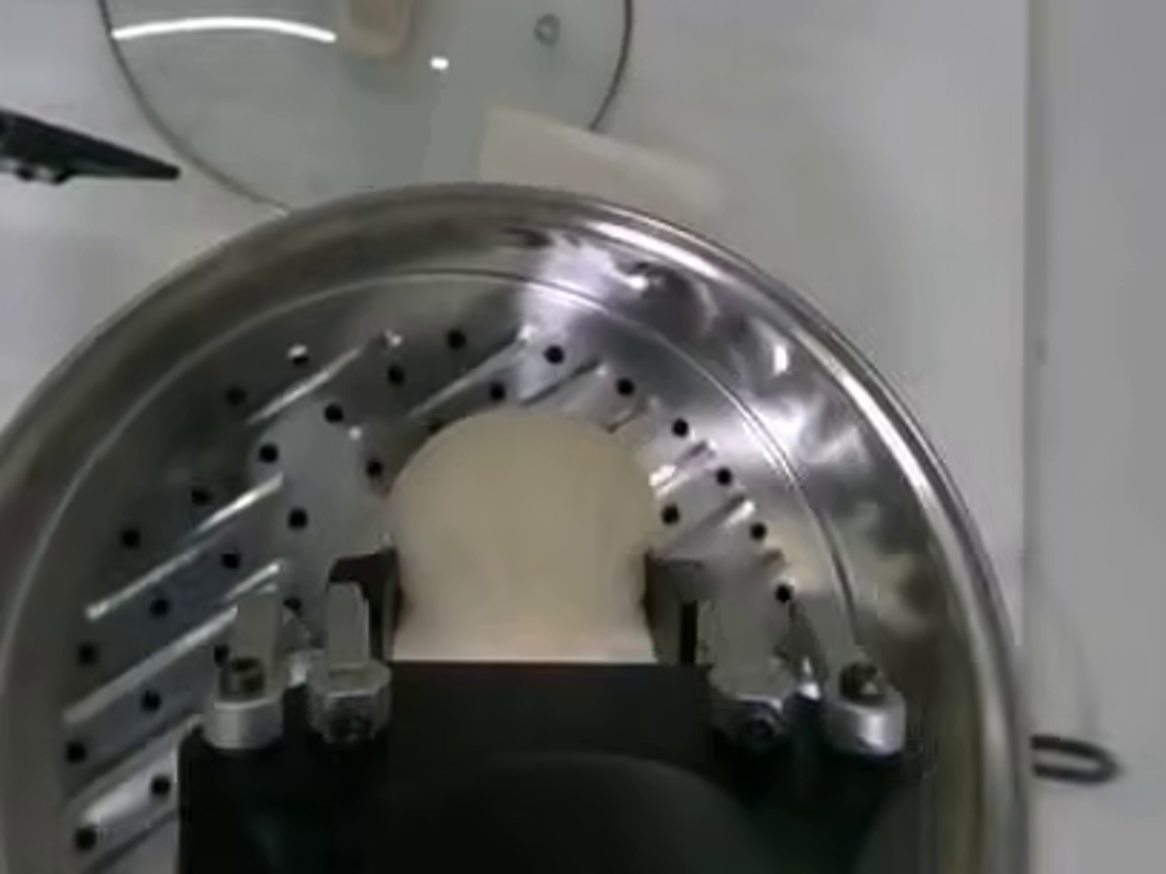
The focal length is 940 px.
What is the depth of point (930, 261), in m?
0.527
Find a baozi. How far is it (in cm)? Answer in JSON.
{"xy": [518, 538], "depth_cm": 21.8}
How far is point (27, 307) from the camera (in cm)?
43.5
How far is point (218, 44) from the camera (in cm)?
47.3
